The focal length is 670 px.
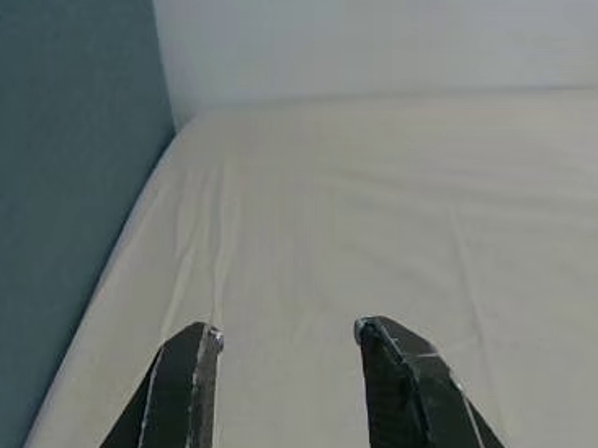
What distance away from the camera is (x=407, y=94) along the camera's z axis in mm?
918

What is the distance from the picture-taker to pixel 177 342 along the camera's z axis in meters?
0.10

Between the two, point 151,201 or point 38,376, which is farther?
point 151,201

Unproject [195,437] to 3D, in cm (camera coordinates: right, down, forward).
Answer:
(-1.2, 2.5, 7.7)

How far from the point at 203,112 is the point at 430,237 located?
391 mm

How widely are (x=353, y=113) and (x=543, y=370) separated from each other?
45.4 cm

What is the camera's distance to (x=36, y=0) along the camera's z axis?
21.25 inches

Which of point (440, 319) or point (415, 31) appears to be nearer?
point (440, 319)

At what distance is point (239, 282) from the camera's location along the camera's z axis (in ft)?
2.17

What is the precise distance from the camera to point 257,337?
598 millimetres

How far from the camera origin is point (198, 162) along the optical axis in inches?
33.00

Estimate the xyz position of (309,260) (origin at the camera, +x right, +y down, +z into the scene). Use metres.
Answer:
(0.010, 0.038, 0.680)

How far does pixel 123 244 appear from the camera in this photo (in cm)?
72.5

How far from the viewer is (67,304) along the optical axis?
2.039ft

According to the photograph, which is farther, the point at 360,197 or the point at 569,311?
the point at 360,197

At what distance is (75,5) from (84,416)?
0.37 meters

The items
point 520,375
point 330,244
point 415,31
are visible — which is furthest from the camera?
point 415,31

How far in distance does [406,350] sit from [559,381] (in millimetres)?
485

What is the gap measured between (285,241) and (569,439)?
1.100 ft

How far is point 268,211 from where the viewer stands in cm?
75.3

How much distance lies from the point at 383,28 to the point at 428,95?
4.26 inches

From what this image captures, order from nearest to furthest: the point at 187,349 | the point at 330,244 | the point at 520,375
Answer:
the point at 187,349, the point at 520,375, the point at 330,244

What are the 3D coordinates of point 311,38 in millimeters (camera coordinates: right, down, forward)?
(14, -236, 880)
